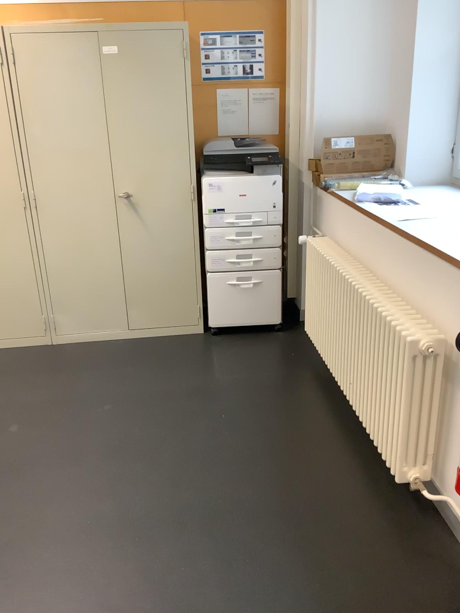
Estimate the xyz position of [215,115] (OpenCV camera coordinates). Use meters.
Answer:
(-0.10, -1.31, 3.71)

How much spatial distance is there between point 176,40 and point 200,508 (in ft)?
8.10

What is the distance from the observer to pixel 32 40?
2.95 m

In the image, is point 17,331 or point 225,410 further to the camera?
point 17,331

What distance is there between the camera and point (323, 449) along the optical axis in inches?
97.0

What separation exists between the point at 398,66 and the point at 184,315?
2021mm

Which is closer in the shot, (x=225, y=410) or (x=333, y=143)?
(x=225, y=410)

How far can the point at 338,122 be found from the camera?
344cm

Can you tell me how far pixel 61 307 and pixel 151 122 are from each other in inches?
51.5

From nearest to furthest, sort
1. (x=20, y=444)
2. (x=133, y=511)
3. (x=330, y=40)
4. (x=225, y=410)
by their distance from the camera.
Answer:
(x=133, y=511) → (x=20, y=444) → (x=225, y=410) → (x=330, y=40)

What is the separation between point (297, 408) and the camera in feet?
9.19

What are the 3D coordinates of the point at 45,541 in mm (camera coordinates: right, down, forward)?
(-666, 850, 1998)

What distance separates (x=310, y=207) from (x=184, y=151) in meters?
0.92

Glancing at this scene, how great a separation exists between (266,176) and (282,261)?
56 cm

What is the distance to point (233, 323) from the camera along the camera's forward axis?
366 cm

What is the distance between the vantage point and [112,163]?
3253mm

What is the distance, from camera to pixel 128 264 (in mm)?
3488

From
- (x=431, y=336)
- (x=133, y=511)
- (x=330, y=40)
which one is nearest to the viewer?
(x=431, y=336)

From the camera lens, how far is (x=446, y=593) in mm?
1746

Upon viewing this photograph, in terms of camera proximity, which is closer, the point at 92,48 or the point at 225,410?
the point at 225,410

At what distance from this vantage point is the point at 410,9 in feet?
9.82

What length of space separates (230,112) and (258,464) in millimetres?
2411

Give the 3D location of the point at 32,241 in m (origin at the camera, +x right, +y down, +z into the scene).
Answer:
(-1.22, -0.40, 3.37)
